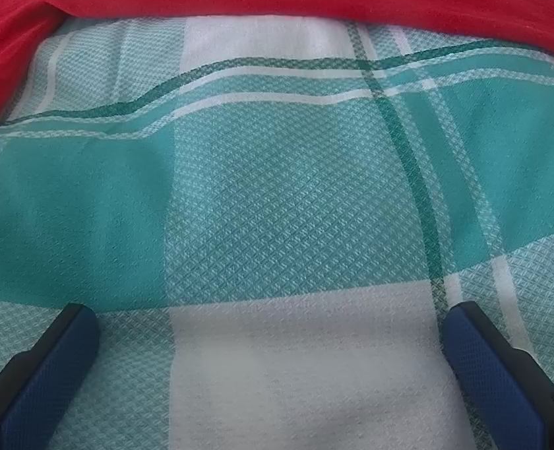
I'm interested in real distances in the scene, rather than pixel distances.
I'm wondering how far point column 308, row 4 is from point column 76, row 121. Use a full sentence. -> The actual distance between point column 76, row 121 and point column 308, row 4 is close to 4.6 inches.
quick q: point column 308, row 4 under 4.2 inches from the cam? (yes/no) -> no
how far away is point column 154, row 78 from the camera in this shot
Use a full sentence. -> The camera is separated from point column 154, row 78 by 6.2 inches.
